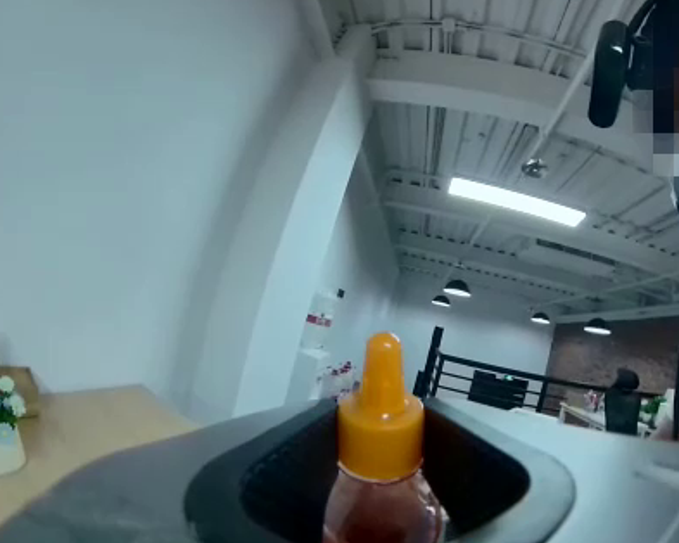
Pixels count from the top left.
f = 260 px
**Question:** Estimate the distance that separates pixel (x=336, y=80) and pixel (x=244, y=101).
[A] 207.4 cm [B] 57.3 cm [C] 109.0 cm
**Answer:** [B]

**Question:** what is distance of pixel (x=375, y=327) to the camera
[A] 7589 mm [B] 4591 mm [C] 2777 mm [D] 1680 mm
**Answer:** [B]

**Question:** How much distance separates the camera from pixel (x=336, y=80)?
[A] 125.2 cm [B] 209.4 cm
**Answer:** [A]

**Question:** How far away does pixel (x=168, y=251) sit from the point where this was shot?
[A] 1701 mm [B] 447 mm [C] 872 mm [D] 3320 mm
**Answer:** [C]

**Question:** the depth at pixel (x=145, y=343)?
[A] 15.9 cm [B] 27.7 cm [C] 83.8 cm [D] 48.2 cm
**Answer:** [C]

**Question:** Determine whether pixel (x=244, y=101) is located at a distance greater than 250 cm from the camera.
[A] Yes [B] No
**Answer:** [B]

